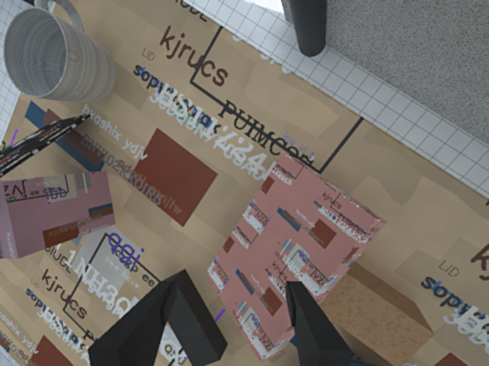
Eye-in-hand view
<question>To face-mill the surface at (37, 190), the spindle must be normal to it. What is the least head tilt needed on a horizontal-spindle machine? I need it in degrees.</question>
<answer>About 0°</answer>
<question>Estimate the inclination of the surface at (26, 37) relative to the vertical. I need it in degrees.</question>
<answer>About 4°</answer>
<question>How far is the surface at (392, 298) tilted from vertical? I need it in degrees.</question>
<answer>About 1°</answer>
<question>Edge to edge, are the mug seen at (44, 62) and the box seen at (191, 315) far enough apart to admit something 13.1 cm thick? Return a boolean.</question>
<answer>True</answer>
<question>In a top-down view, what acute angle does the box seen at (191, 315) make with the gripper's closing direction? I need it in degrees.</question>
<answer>About 59°</answer>
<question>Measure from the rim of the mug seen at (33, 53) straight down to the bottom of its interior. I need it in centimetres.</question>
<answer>About 6.2 cm</answer>
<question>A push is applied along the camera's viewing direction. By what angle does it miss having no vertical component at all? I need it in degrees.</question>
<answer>About 72°</answer>
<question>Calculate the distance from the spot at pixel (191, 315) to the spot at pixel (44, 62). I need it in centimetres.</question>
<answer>About 31.1 cm</answer>
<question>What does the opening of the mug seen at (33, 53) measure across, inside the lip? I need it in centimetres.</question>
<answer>About 7.6 cm</answer>
